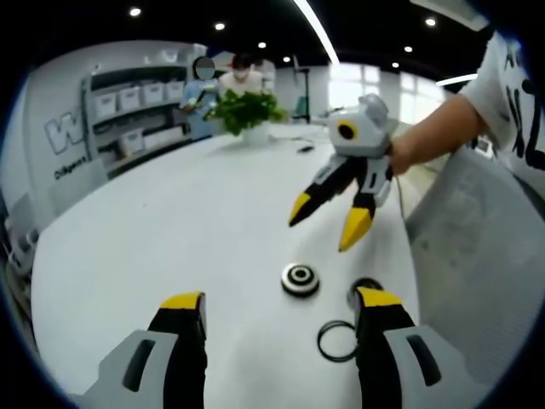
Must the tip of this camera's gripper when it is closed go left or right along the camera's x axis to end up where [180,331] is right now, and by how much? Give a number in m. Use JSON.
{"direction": "left", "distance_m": 0.047}

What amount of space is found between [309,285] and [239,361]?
11.0 centimetres

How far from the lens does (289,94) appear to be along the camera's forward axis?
163.48 inches

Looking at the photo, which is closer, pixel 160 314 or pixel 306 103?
pixel 160 314

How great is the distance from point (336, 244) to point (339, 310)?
109 mm

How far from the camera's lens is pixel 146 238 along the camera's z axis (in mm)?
277

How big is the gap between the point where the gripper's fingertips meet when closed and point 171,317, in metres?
0.074

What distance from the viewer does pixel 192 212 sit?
350mm

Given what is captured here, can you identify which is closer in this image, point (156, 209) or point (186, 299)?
point (186, 299)

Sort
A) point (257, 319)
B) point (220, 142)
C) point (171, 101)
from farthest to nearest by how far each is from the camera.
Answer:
point (171, 101) > point (220, 142) > point (257, 319)

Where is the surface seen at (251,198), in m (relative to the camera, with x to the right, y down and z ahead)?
(-0.053, -0.021, 0.388)

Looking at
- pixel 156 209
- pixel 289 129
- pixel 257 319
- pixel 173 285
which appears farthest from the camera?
pixel 289 129

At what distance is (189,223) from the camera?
31.5 centimetres

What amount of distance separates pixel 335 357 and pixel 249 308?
105mm

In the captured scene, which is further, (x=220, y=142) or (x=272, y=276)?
(x=220, y=142)

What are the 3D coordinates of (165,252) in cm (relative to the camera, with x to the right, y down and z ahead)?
(-17.9, 7.1, 24.8)

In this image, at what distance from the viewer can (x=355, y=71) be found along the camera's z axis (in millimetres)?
3328

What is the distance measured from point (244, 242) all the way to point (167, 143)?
2.382 m

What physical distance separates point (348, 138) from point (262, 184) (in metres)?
0.278

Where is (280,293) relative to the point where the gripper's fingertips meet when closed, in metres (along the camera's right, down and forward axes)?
(0.002, 0.039, 0.076)

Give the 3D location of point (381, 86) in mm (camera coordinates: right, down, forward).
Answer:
(2663, -3098, 3228)

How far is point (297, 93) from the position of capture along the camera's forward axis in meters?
4.089

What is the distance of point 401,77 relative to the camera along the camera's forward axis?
9.265 feet

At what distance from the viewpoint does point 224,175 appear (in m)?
0.529

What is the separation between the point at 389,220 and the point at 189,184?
0.516 m

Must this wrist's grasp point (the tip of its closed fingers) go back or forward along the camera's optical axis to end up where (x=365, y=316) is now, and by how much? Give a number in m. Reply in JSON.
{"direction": "back", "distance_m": 0.041}

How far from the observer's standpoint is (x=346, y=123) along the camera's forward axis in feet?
0.632
